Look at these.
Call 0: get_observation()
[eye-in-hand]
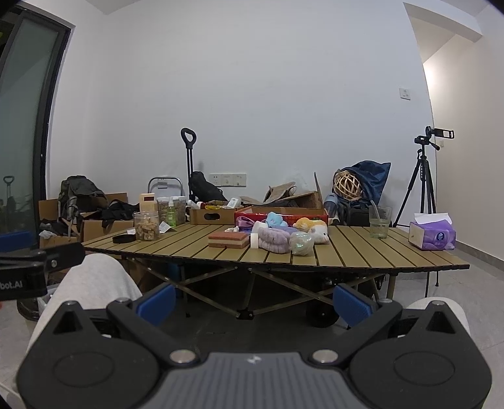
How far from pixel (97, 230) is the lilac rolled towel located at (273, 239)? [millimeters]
1038mm.
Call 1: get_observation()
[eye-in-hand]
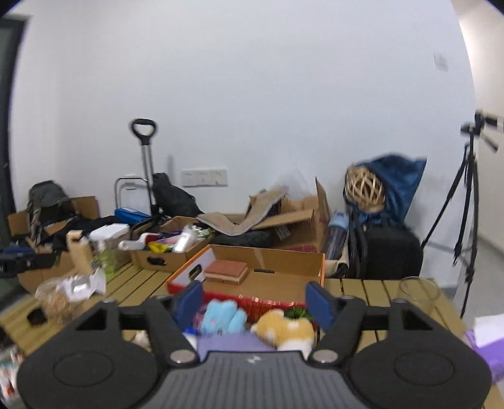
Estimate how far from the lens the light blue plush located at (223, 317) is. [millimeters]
391mm.
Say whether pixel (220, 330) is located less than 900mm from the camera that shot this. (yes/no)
Yes.
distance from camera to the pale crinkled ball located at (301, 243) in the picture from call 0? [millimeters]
566mm.
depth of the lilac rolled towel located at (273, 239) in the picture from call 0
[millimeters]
595mm.
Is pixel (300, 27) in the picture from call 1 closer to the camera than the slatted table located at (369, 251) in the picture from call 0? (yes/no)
No.
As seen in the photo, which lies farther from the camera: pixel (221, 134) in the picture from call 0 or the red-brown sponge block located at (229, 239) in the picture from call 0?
Pixel (221, 134) in the picture from call 0.
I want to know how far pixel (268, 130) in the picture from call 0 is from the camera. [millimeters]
1583mm.
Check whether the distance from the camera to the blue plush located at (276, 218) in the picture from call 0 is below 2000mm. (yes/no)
Yes.
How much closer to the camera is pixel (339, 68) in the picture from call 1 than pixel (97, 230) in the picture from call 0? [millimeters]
150mm.
